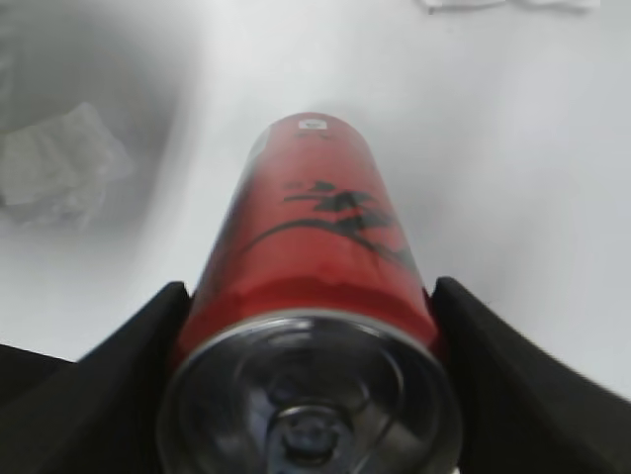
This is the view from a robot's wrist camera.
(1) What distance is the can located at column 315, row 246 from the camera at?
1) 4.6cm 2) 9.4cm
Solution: 2
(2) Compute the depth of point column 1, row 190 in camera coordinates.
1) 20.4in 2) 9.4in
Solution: 2
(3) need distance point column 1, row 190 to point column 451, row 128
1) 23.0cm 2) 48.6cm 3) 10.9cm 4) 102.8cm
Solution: 1
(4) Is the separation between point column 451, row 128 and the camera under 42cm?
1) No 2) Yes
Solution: 2
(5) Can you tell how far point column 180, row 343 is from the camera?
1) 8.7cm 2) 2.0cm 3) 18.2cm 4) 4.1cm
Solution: 1
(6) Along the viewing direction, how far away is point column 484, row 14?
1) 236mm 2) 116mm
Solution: 1
